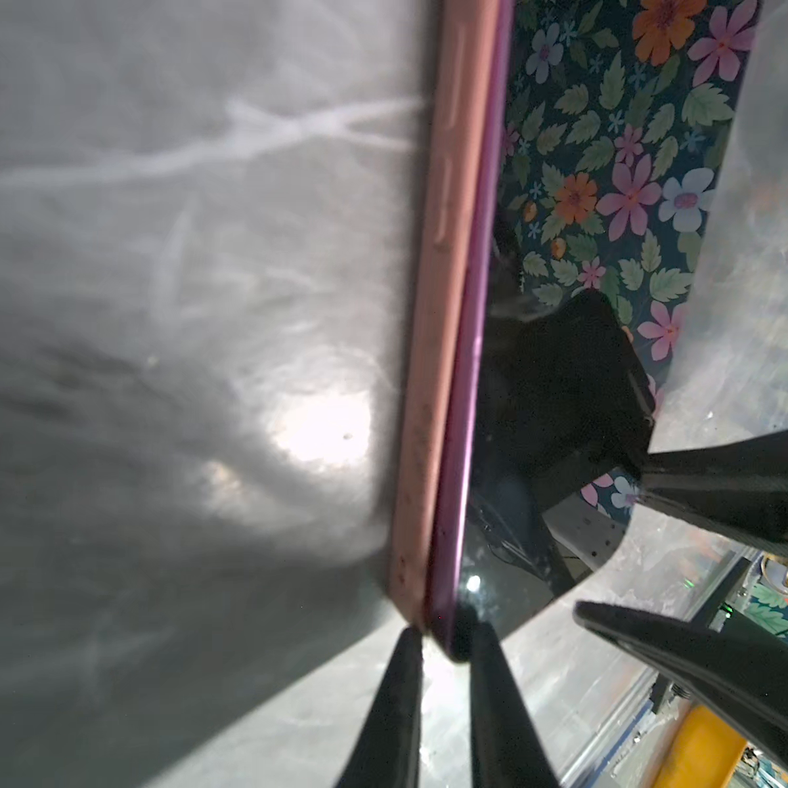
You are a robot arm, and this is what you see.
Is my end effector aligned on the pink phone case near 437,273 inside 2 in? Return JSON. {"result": false}
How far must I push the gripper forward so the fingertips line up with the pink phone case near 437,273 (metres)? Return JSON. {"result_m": 0.010}
